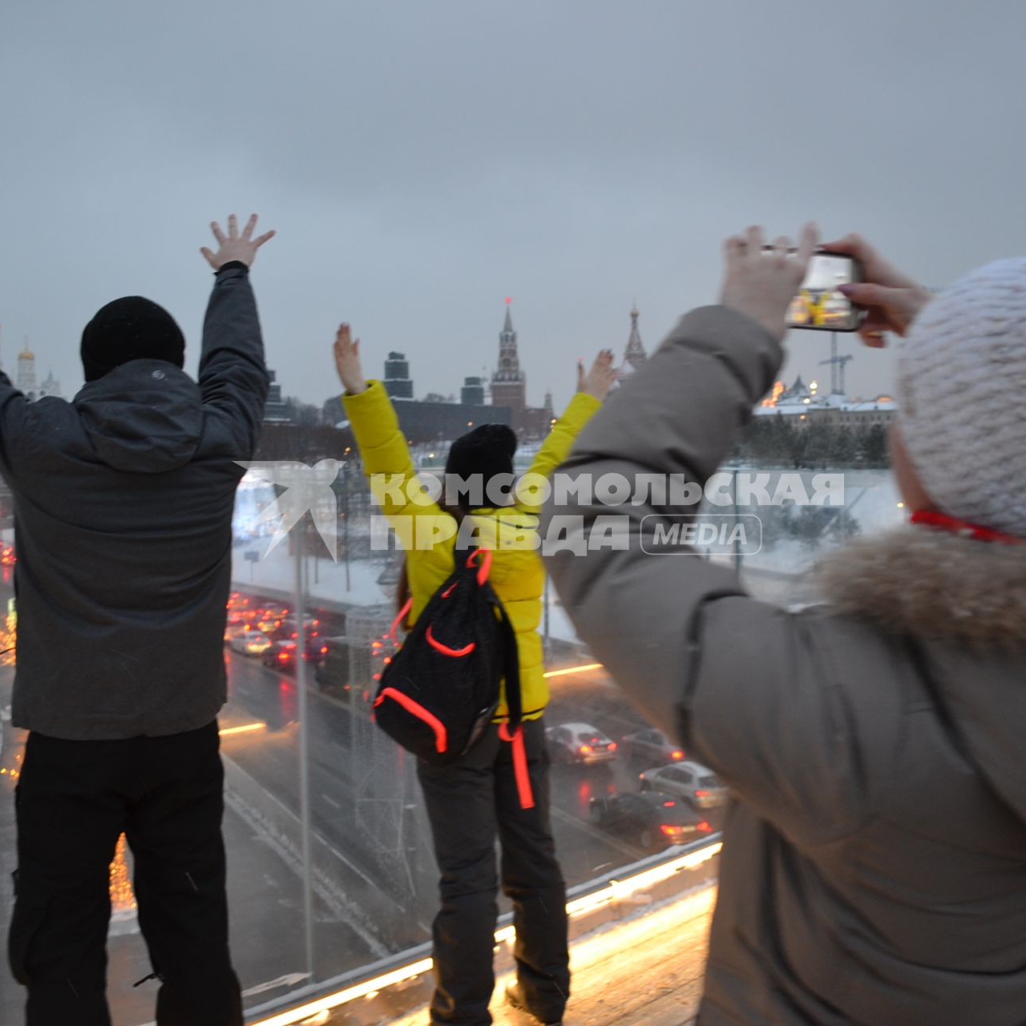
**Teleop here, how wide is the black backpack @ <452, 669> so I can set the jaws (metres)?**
Width-wise, the black backpack @ <452, 669> comes in at 0.25 metres.

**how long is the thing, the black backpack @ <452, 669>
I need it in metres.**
At its longest, the black backpack @ <452, 669> measures roughly 0.43 metres.

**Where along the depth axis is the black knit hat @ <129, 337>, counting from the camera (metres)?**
The camera is separated from the black knit hat @ <129, 337> by 1.76 metres.

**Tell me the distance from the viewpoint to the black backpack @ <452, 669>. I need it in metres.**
Along the camera's viewing axis, the black backpack @ <452, 669> is 2.06 metres out.

